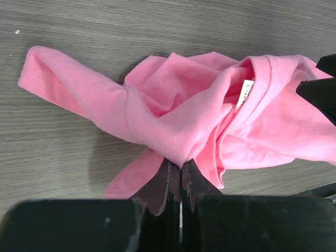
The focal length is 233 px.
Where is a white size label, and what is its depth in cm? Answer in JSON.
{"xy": [244, 93], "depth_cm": 19.3}
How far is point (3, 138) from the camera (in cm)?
18.7
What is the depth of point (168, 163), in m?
0.122
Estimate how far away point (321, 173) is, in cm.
43.4
